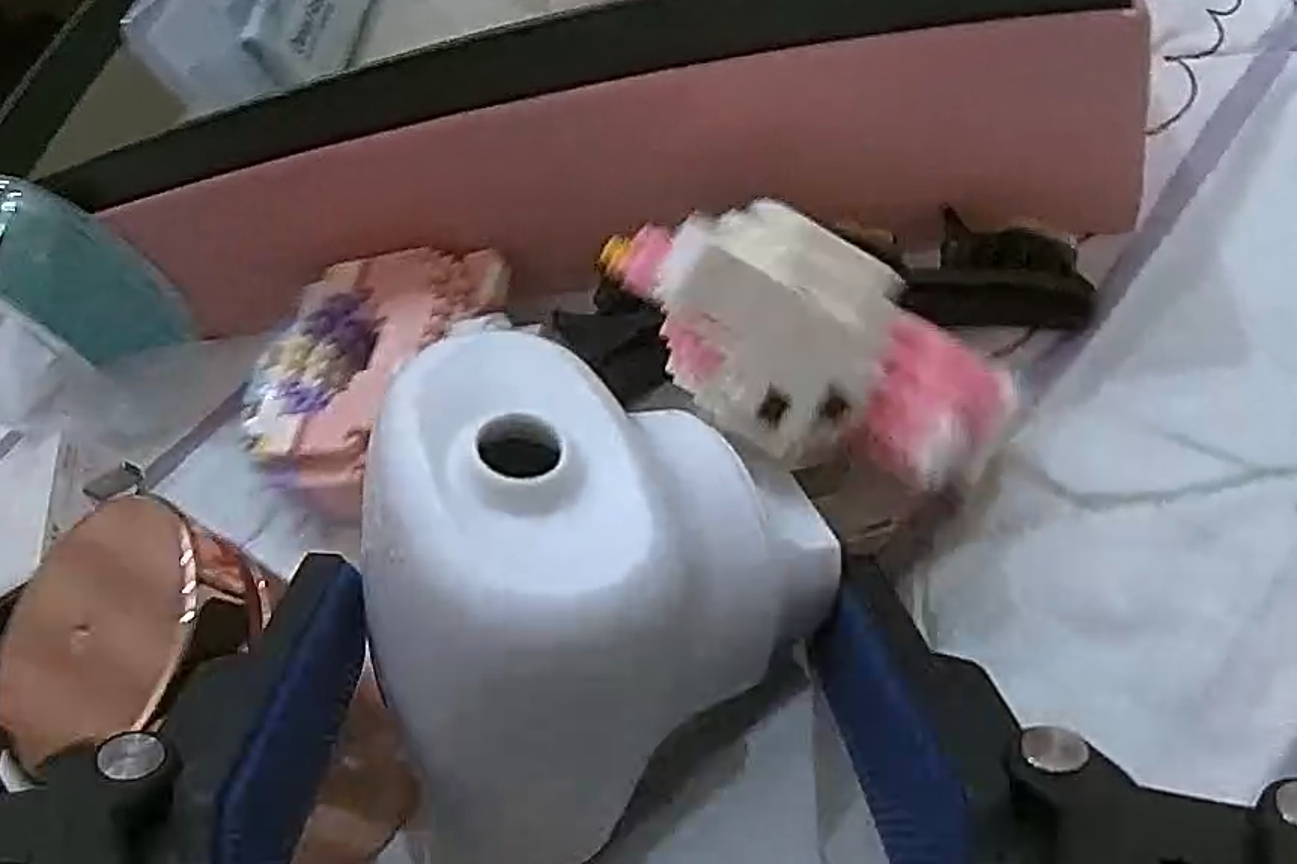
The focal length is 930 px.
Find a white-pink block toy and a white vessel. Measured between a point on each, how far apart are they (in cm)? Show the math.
White-pink block toy: pixel (813, 336), depth ≈ 9.7 cm
White vessel: pixel (572, 592), depth ≈ 8.7 cm
Difference in the image plane ≈ 3.5 cm
Depth difference = 9.7 − 8.7 = 1.0 cm
Straight-line distance = √(difference in the image plane² + depth difference²) = √(3.5² + 1.0²) = 3.6 cm
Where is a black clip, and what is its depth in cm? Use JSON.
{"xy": [1008, 276], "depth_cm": 13.4}
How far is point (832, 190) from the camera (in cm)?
14.7
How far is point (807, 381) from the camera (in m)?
0.098
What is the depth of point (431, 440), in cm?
9.6
